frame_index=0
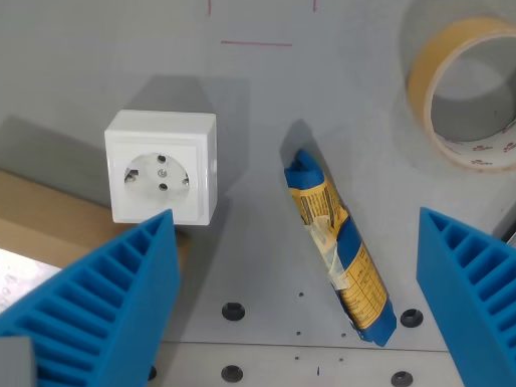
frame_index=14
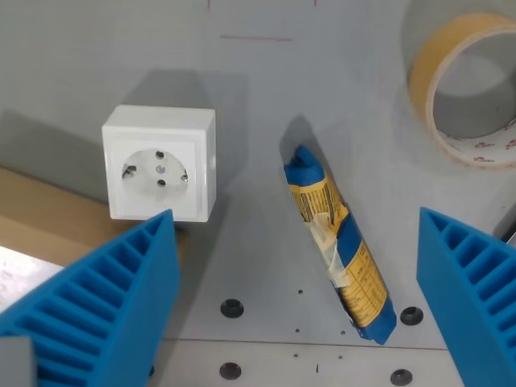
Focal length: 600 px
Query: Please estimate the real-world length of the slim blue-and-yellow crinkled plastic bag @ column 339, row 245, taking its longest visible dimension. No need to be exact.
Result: 6 inches
